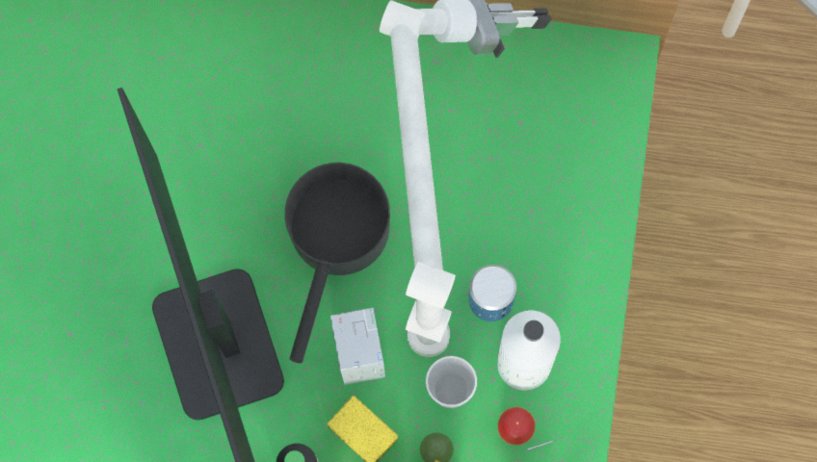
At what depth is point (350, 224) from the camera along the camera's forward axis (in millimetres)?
3331

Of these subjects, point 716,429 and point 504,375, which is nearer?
point 504,375

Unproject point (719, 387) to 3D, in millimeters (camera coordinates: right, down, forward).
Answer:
(614, 309, 3989)

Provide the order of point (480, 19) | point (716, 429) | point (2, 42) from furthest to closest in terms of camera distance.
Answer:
point (716, 429)
point (2, 42)
point (480, 19)

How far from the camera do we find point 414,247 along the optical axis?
2937 mm

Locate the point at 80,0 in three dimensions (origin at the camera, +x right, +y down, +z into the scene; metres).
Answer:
(-0.557, -0.392, 3.427)

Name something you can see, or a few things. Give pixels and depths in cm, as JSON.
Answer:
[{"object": "ball", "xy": [436, 448], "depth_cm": 319.6}, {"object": "box", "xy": [357, 346], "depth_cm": 313.4}]

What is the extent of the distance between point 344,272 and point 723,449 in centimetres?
104.7

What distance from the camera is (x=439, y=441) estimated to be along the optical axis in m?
3.201

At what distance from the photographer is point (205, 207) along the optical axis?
334.4cm

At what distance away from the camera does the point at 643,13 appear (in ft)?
10.857

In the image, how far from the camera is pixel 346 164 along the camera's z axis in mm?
3260

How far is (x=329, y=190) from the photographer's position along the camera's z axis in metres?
3.344

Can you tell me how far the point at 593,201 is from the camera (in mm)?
3339

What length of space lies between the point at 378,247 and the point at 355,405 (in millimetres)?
256

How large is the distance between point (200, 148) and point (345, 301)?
35.6cm

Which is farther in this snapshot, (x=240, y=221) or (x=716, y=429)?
(x=716, y=429)

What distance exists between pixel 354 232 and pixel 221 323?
39.0 cm
